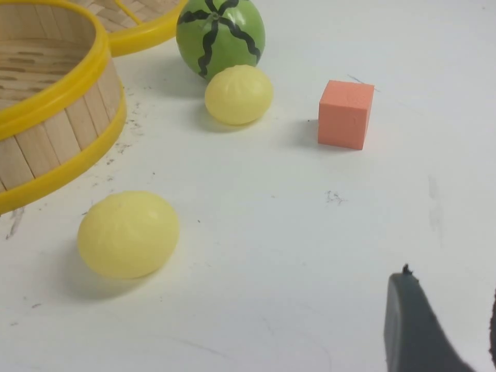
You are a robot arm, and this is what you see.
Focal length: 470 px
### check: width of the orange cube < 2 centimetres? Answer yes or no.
No

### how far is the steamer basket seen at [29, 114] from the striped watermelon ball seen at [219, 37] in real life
About 15.3 centimetres

